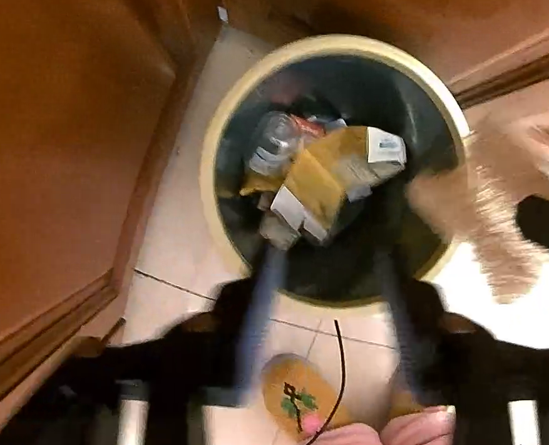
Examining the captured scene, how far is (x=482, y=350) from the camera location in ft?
0.237

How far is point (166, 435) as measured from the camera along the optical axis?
6.5cm

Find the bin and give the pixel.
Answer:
(210, 154)

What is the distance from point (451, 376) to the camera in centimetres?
7.3

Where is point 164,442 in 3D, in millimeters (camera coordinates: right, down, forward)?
(-22, 43, 64)

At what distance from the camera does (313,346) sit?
57.1cm

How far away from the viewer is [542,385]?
2.40 inches

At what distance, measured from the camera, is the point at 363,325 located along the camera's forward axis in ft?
1.874

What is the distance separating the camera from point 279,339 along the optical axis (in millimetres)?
564

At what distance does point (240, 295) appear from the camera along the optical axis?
10.9 centimetres

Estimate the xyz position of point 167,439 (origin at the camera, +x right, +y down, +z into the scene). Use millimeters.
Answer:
(-22, 42, 64)
